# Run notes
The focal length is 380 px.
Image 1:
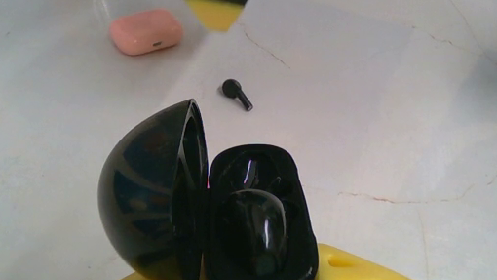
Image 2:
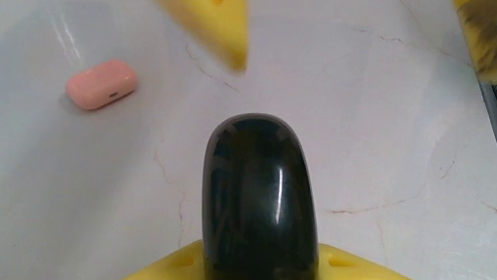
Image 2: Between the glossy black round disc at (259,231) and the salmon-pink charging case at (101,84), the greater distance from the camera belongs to the salmon-pink charging case.
